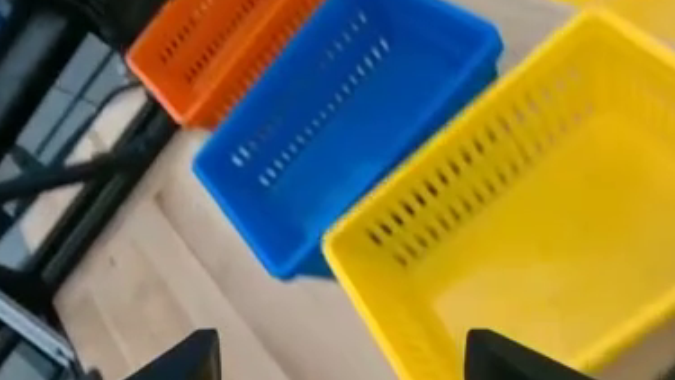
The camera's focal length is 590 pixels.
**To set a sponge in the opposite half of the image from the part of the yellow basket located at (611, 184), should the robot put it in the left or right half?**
Left

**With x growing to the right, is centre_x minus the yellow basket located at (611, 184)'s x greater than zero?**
No

